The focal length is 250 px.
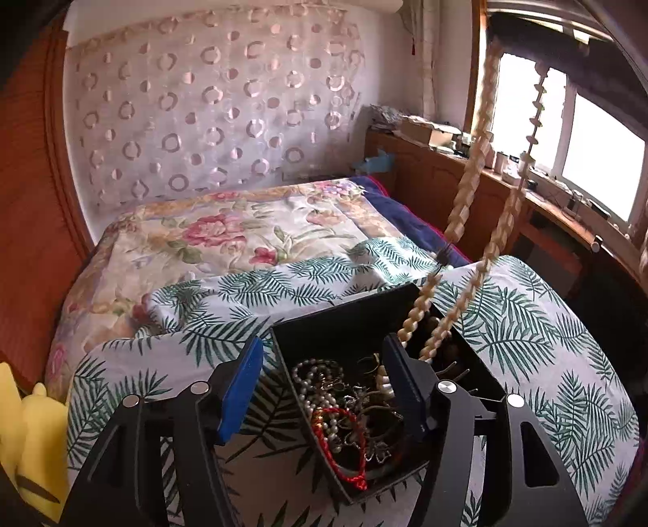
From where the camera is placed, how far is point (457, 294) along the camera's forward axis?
0.28 metres

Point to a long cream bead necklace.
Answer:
[466,203]

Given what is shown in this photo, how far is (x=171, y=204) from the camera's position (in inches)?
41.22

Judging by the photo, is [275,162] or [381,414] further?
[275,162]

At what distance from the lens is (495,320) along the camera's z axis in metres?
0.25

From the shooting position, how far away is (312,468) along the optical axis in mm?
138

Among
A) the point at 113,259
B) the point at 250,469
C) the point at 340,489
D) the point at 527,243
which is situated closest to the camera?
the point at 340,489

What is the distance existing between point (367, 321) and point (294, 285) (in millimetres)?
480

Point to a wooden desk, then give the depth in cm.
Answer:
(503, 193), 101.0 cm

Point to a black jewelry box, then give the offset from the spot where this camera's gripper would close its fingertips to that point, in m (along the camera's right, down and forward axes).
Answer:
(345,325), offset (0.017, 0.004, 0.061)

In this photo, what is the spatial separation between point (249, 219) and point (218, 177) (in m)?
1.01

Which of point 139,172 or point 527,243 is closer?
point 527,243

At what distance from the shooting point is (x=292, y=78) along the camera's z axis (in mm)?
1406

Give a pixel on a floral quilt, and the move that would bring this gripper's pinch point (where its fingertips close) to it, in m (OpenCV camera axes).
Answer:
(244, 235), offset (-0.295, -0.183, 0.752)

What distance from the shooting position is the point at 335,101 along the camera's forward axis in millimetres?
1630

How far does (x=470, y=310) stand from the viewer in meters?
0.26

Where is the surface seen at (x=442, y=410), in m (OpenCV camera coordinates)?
(0.038, 0.044, 0.066)

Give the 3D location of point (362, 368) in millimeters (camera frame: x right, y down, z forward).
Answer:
(33, 79, 201)

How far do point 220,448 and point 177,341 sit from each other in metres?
0.12

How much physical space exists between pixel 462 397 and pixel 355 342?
0.14 m

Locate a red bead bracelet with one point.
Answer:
(336, 446)

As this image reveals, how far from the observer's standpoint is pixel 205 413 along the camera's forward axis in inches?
2.52
